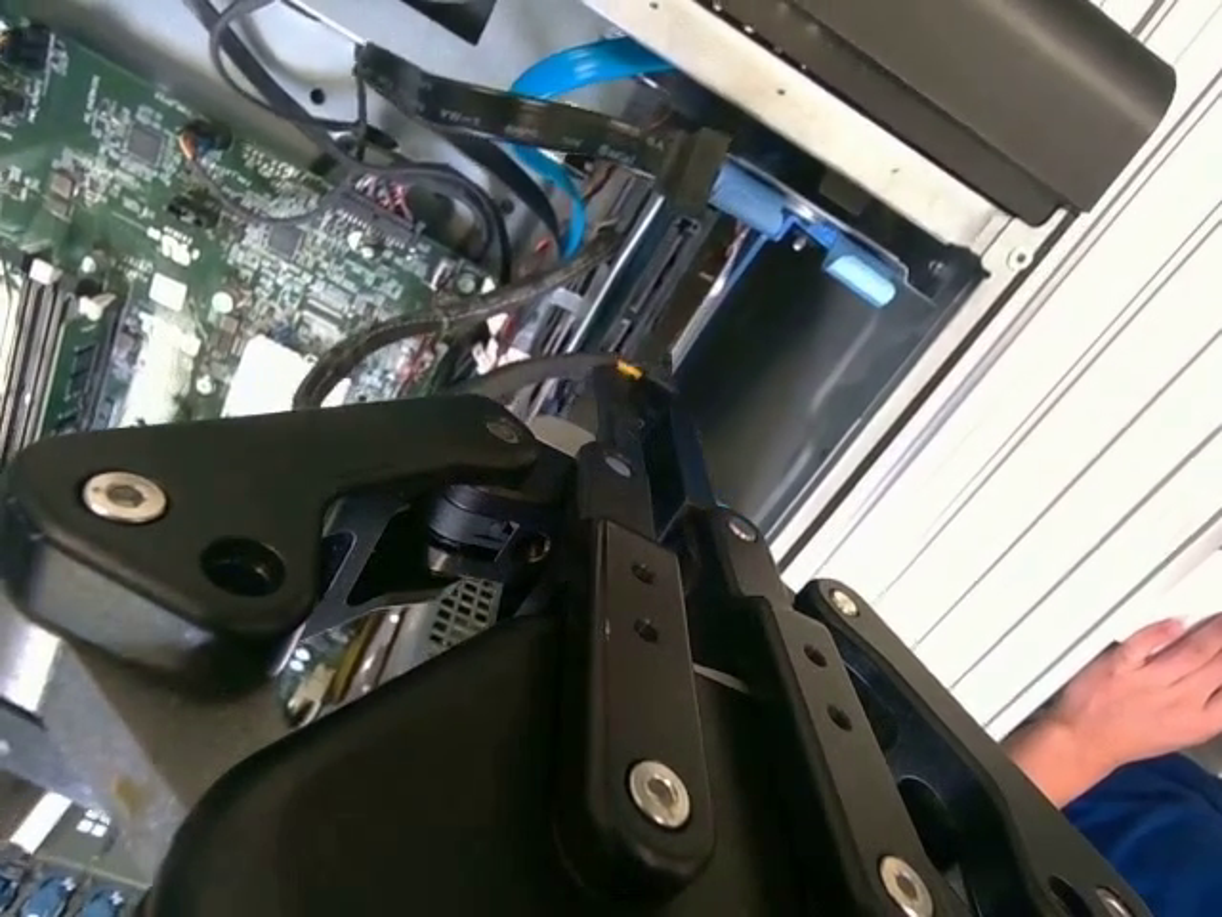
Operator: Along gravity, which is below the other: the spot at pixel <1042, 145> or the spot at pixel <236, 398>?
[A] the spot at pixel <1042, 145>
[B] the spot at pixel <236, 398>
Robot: B
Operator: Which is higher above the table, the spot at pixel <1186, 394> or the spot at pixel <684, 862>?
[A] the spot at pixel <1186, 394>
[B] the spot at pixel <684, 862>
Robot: B
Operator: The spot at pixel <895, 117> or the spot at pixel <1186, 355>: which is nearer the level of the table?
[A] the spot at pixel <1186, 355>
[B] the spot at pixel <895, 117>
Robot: A
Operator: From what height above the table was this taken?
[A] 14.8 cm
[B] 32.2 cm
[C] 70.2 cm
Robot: B
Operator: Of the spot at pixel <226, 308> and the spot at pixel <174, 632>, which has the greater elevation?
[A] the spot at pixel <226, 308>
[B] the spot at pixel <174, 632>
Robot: B
